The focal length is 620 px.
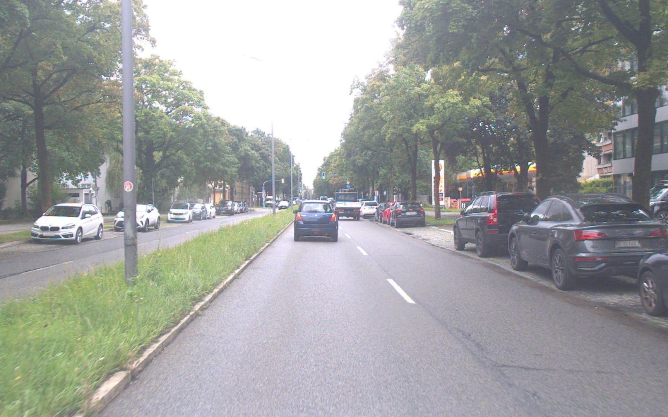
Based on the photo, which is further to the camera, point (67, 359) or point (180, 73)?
point (180, 73)

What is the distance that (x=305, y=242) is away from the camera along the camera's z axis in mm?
22795

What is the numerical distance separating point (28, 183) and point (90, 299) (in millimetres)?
48431

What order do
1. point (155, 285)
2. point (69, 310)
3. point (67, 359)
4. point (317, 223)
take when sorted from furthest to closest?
point (317, 223), point (155, 285), point (69, 310), point (67, 359)

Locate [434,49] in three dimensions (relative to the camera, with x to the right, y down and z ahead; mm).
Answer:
(2384, -3612, 14831)

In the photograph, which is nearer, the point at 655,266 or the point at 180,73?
the point at 655,266

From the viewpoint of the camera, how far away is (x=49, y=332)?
16.3ft

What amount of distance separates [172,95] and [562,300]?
41.5 meters

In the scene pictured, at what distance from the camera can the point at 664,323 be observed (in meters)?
8.44

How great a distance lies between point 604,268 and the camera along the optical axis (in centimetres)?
1081

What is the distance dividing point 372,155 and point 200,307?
5970cm

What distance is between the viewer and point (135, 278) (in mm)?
8499

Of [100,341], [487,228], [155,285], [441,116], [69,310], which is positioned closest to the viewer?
[100,341]

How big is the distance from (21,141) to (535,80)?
112 ft

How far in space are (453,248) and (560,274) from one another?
8999 mm

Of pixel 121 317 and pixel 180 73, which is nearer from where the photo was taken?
pixel 121 317

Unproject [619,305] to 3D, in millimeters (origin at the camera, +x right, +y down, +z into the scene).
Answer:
(4546, 1471, 10013)

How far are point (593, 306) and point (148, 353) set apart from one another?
7.51 m

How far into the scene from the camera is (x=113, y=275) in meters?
9.24

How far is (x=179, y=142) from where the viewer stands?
160ft

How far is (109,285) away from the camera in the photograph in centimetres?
792

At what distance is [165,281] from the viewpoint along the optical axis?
8425 mm

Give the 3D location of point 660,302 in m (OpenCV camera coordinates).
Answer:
(4.60, 1.26, 8.88)
